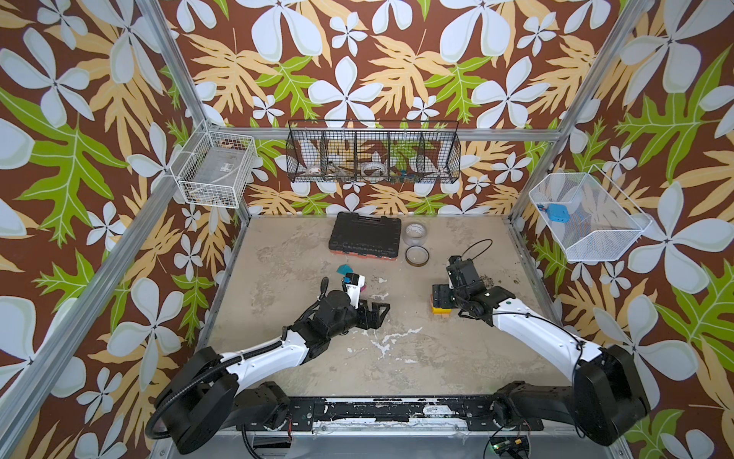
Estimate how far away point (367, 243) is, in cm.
105.8
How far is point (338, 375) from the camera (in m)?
0.827
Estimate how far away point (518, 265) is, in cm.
108.2
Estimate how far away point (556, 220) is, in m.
0.867
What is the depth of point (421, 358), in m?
0.856
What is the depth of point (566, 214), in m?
0.874
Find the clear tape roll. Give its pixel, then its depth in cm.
(415, 233), 116.4 cm
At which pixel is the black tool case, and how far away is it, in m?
(376, 238), 1.087 m
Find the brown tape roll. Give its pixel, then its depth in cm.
(416, 256), 109.3 cm
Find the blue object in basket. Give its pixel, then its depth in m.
(557, 212), 0.873 m
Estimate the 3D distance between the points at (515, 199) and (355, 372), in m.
0.956
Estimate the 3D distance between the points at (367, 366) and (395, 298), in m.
0.250
